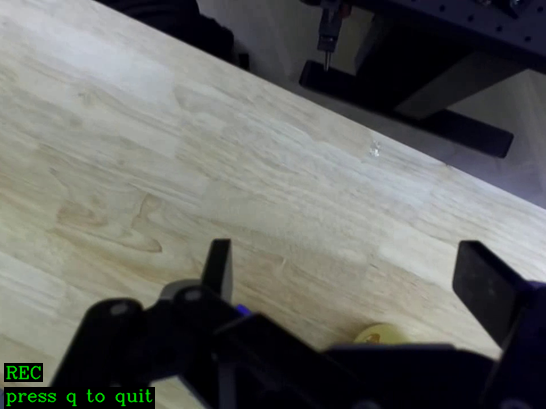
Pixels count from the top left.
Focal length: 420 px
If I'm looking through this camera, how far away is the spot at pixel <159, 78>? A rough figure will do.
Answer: approx. 21 inches
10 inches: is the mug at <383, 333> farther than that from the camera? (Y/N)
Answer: Y
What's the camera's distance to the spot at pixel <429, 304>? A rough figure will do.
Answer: approx. 21 inches
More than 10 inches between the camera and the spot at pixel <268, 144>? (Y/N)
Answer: Y
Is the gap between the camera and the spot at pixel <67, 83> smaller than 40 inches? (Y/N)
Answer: Y
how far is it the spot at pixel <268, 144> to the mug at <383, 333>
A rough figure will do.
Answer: approx. 11 inches
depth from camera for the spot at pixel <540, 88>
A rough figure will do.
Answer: approx. 46 inches
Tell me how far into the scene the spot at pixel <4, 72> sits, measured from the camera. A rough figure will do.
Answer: approx. 21 inches
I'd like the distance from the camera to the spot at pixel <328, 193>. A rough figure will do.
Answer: approx. 20 inches
